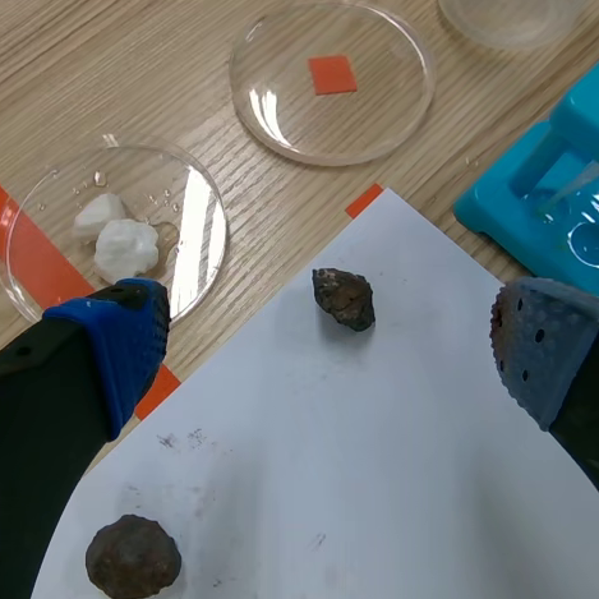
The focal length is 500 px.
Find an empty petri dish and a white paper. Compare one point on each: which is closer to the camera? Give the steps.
Empty petri dish: pixel (332, 79), depth ~ 23.1 cm
White paper: pixel (387, 502), depth ~ 17.5 cm
Comparison: 17.5 < 23.1
Closer to the camera: white paper
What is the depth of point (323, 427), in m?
0.18
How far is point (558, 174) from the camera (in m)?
0.20
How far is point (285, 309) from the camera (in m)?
0.20
